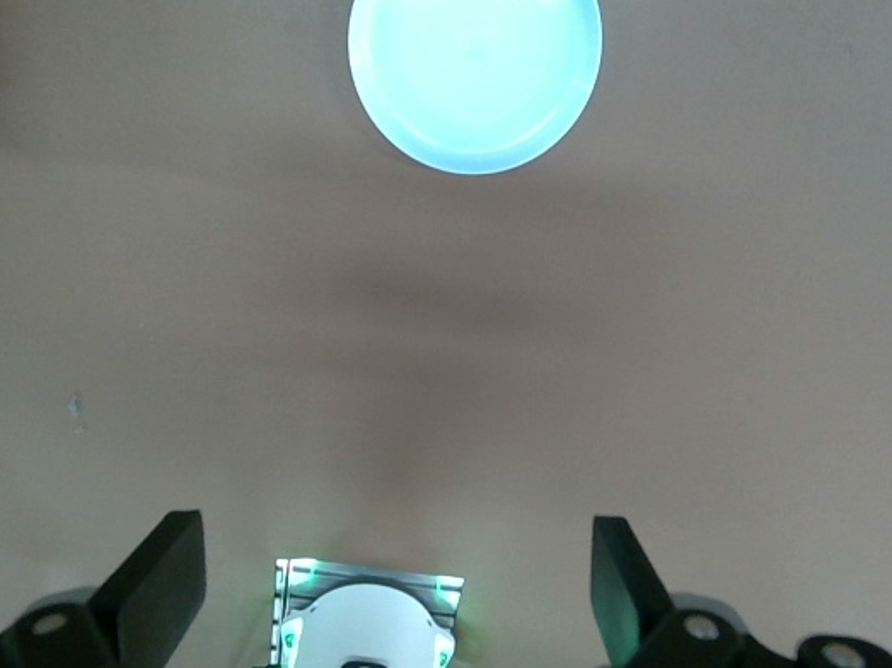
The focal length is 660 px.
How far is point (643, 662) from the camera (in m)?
0.10
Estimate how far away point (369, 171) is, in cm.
53.3
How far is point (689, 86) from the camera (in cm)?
50.8
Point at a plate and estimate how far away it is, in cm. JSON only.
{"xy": [474, 26], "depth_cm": 49.0}
